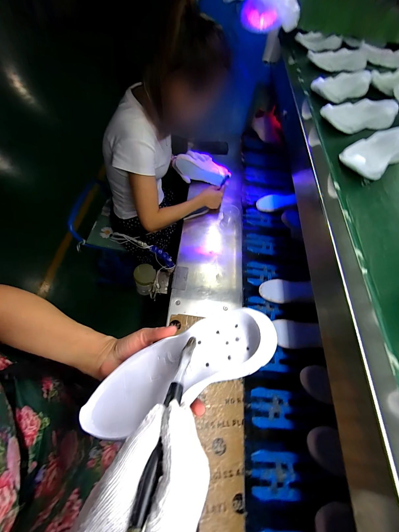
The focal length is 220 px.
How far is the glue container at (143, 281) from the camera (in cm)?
74.8
